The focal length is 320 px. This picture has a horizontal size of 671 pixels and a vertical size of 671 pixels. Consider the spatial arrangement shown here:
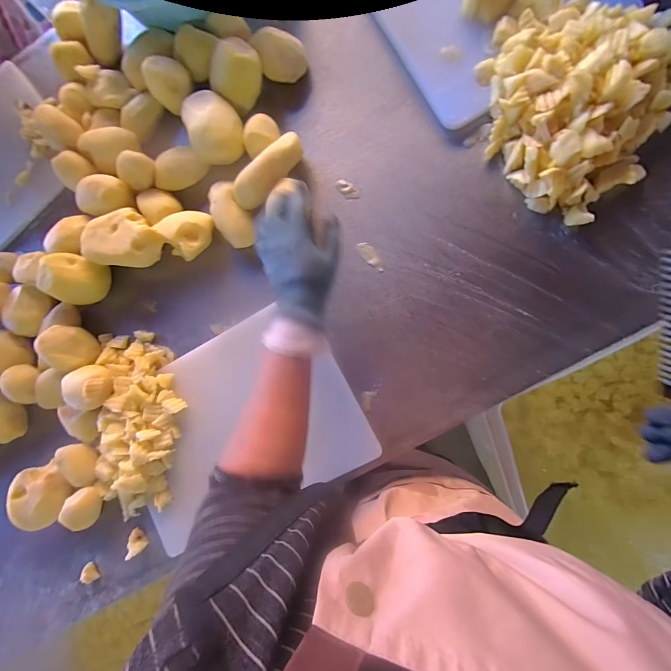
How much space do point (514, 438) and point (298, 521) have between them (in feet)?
2.363

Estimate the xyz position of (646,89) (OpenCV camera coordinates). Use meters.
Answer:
(0.352, -0.278, 0.360)

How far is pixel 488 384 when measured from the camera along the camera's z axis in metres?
0.416

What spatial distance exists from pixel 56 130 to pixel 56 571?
2.197 ft

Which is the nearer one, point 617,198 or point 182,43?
point 617,198

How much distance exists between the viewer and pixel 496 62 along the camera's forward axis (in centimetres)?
40.6

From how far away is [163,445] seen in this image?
18.01 inches

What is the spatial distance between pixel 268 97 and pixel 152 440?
0.543 metres

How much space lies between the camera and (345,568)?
0.591ft

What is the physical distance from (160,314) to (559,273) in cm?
56.7

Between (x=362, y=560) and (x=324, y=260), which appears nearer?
(x=362, y=560)

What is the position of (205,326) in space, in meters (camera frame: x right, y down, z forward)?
(-0.198, -0.014, 0.486)

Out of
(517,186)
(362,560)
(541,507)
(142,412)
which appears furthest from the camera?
(142,412)

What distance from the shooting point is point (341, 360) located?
439mm

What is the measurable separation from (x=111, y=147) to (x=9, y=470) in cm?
55.9

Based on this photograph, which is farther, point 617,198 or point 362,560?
point 617,198

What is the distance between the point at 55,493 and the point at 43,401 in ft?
0.449

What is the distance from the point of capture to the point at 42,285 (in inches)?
17.83

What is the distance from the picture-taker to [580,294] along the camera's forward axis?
402 millimetres

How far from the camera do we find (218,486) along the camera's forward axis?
290 mm

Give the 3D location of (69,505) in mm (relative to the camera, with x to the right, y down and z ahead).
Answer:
(-385, 246, 461)

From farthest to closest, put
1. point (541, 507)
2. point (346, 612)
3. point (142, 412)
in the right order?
point (142, 412), point (541, 507), point (346, 612)

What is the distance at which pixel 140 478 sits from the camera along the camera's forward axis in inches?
17.71
